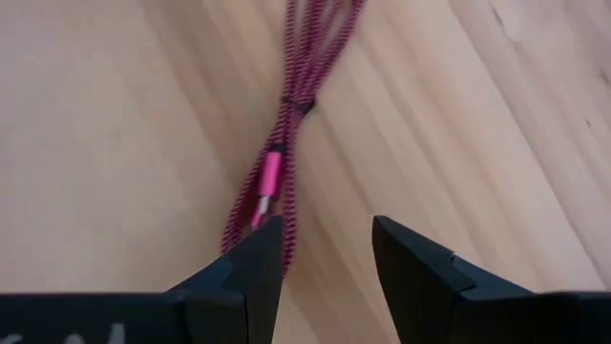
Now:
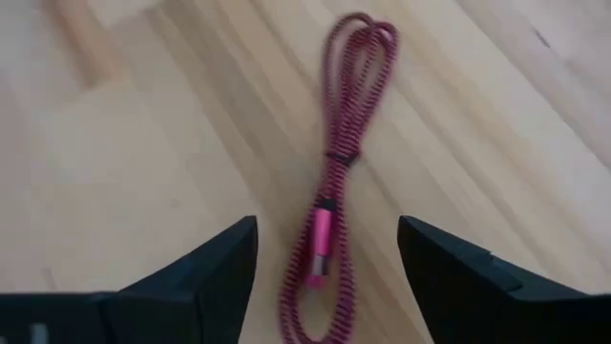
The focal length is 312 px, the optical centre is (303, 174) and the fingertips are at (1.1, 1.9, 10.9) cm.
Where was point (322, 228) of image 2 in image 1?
[270, 171]
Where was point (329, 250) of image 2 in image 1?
[276, 193]
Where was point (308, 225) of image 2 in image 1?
[257, 167]
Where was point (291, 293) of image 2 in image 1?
[235, 225]
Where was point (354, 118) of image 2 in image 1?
[314, 67]
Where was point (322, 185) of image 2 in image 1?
[274, 129]
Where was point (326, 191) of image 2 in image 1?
[279, 136]
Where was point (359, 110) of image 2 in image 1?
[320, 59]
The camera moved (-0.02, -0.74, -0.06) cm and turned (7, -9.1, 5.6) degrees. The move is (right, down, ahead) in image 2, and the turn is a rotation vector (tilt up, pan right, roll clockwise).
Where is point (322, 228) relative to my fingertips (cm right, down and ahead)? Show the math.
In image 1: (270, 171)
Lens distortion: small
Corrected for the turn = (270, 171) rotated by (-7, 9.1, -5.6) degrees = (321, 210)
Shift in y = 210 − 228 = -18 px
Pixels from centre = 210 − 174 = 36 px
Depth = (focal length × move down − pixels from centre × move ahead) ÷ shift = (312 × (-0.74) − 36 × (-0.06)) ÷ (-18) = (-230.88 − (-2.16)) ÷ (-18) = -228.72 ÷ (-18) = 12.7 cm
Right of the camera = (x − centre x) × depth ÷ focal length = (322 − 303) × 12.7 ÷ 312 = 0.8 cm
Down from the camera = (y − centre y) × depth ÷ focal length = (228 − 174) × 12.7 ÷ 312 = 2.2 cm
Offset = (right, down, depth) − fingertips = (0.8, 2.2, 12.7) − (1.1, 1.9, 10.9) = (-0.3, 0.3, 1.8) cm
Between the fingers? no
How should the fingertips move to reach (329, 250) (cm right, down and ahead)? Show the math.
In image 1: (276, 193)
Lens distortion: small
Corrected for the turn = (276, 193) rotated by (-7, 9.1, -5.6) degrees = (330, 232)
Shift in y = 232 − 250 = -18 px
Pixels from centre = 232 − 174 = 58 px
Depth = (focal length × move down − pixels from centre × move ahead) ÷ shift = (312 × (-0.74) − 58 × (-0.06)) ÷ (-18) = (-230.88 − (-3.48)) ÷ (-18) = -227.4 ÷ (-18) = 12.6 cm
Right of the camera = (x − centre x) × depth ÷ focal length = (329 − 303) × 12.6 ÷ 312 = 1.0 cm
Down from the camera = (y − centre y) × depth ÷ focal length = (250 − 174) × 12.6 ÷ 312 = 3.1 cm
Offset = (right, down, depth) − fingertips = (1.0, 3.1, 12.6) − (1.1, 1.9, 10.9) = (-0.1, 1.2, 1.7) cm
Between the fingers? no
